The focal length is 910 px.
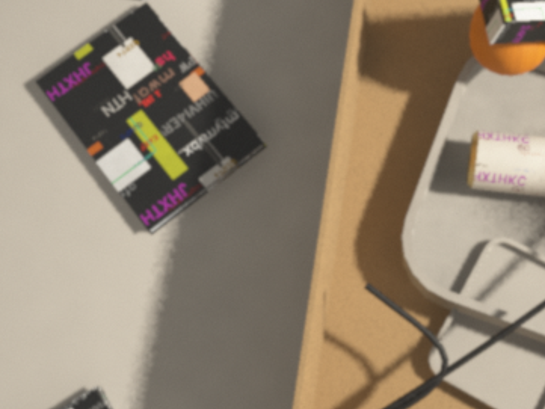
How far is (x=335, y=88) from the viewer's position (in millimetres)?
888

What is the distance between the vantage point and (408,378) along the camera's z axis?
79.6 cm

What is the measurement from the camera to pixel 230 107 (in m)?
0.882

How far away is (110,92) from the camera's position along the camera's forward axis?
902 millimetres

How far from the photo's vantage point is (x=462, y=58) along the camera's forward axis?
0.878 meters

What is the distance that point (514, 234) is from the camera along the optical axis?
81.8 centimetres

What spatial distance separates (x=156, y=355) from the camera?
83.3cm
